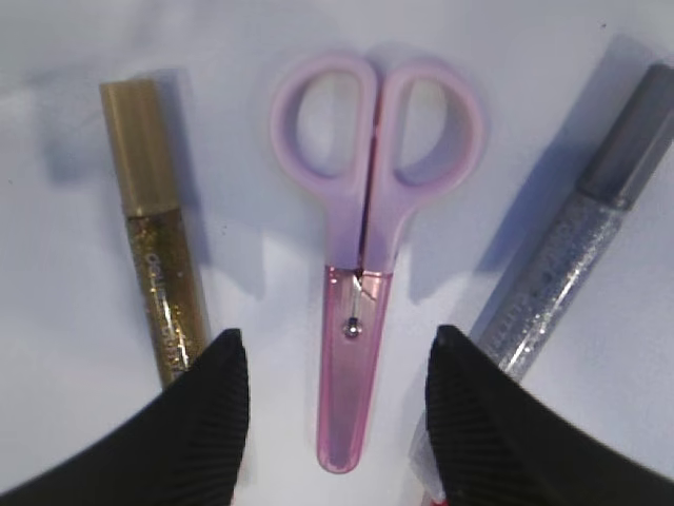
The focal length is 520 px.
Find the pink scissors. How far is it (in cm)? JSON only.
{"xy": [363, 242], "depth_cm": 14.1}
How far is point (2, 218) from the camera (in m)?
0.15
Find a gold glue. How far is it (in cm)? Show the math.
Location: (159, 265)
Endpoints: (129, 235), (183, 224)
Span in pixels = sqrt((183 - 129)**2 + (235 - 224)**2) = 55 px
True span ~ 1.4 cm
Distance from the camera = focal length * true span / span in pixels = 520 * 1.4 / 55 = 13.2 cm
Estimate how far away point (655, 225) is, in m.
0.14
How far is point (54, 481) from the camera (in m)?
0.07
